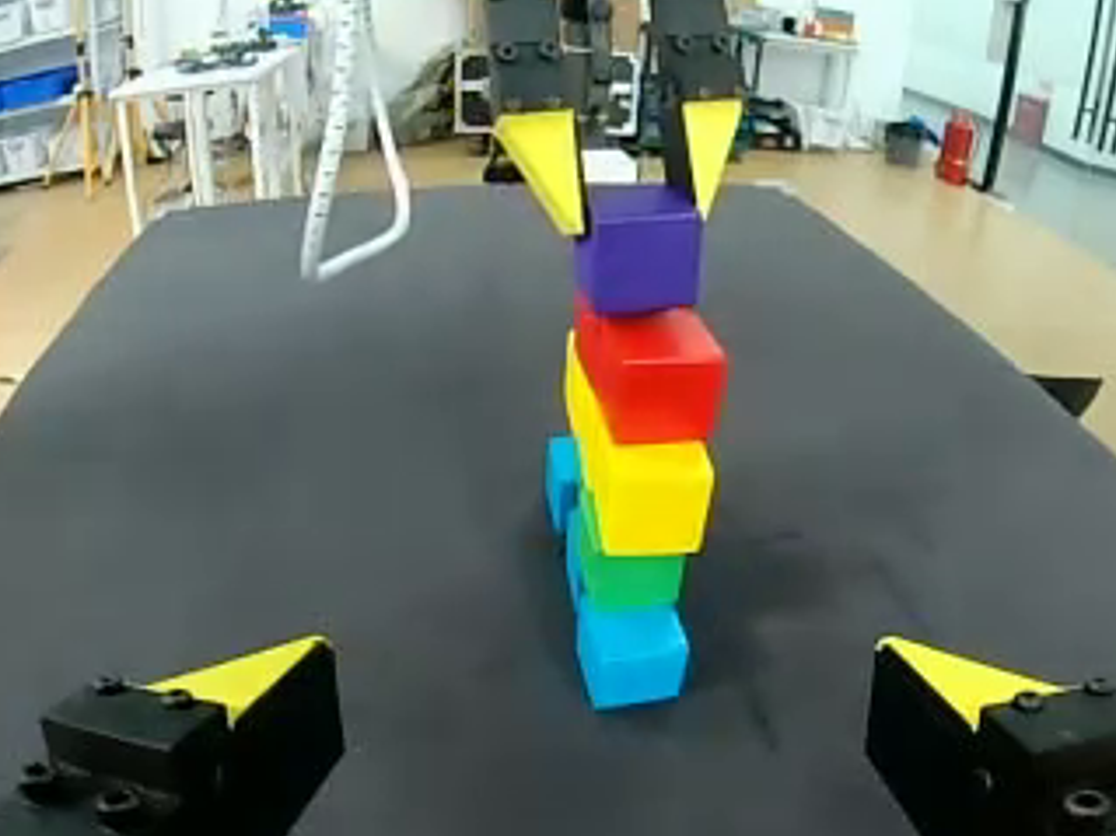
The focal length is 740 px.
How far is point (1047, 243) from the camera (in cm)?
349.7
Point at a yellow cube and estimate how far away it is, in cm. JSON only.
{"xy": [652, 487], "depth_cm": 20.8}
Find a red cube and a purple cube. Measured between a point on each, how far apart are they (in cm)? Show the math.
Red cube: pixel (652, 365), depth ≈ 20.6 cm
Purple cube: pixel (645, 250), depth ≈ 20.3 cm
Offset in the image plane ≈ 3.2 cm
Depth offset = 20.6 − 20.3 = 0.3 cm
Distance = √(offset in the image plane² + depth offset²) = √(3.2² + 0.3²) = 3.2 cm
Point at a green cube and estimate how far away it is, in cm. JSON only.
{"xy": [620, 582], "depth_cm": 22.8}
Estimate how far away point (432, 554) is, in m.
0.292
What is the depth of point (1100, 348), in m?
2.441
